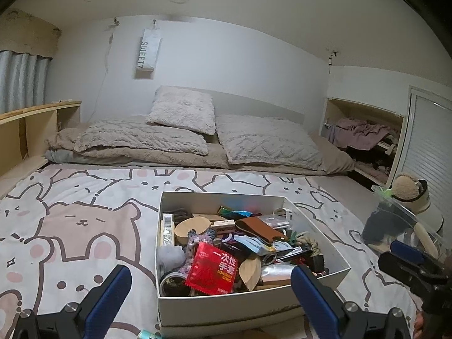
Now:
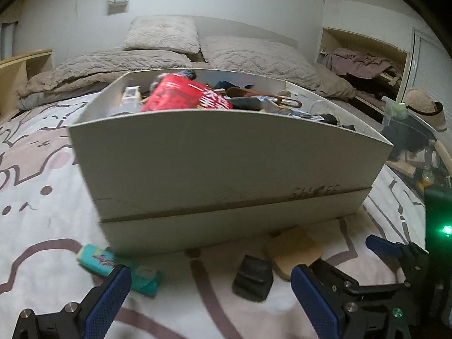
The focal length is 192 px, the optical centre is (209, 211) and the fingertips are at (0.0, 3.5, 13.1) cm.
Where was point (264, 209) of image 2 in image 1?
[248, 322]
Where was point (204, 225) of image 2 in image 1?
[215, 329]
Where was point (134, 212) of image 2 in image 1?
[179, 324]
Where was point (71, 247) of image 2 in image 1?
[131, 329]
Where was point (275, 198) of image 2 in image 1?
[255, 316]
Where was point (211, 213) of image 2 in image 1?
[220, 325]
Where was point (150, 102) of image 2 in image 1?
[192, 270]
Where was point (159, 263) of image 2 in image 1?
out of view
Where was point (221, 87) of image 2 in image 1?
[231, 217]
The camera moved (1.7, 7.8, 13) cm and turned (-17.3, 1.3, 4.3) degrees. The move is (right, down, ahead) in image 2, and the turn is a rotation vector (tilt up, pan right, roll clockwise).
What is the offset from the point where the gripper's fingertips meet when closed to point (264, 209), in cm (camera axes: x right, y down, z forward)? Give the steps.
Same point in image 1: (248, 322)
Lens distortion: too large to triangulate
Estimated depth ≈ 14.6 cm
Right of the camera = (x - centre x) × depth / focal length = (264 - 209) × 14.6 / 192 = 4.2 cm
Down from the camera = (y - centre y) × depth / focal length = (209 - 211) × 14.6 / 192 = -0.2 cm
Offset = (right, down, depth) - fingertips = (4.2, -0.2, 14.6) - (0.0, 3.5, 13.1) = (4.2, -3.7, 1.5) cm
Would closing now pinch that exact spot? no
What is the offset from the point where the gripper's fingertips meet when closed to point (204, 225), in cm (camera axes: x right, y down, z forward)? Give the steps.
Same point in image 1: (215, 329)
Lens distortion: too large to triangulate
Estimated depth ≈ 14.3 cm
Right of the camera = (x - centre x) × depth / focal length = (204 - 209) × 14.3 / 192 = -0.4 cm
Down from the camera = (y - centre y) × depth / focal length = (225 - 211) × 14.3 / 192 = 1.0 cm
Offset = (right, down, depth) - fingertips = (-0.4, 1.0, 14.3) - (0.0, 3.5, 13.1) = (-0.4, -2.5, 1.2) cm
Would closing now pinch that exact spot? no
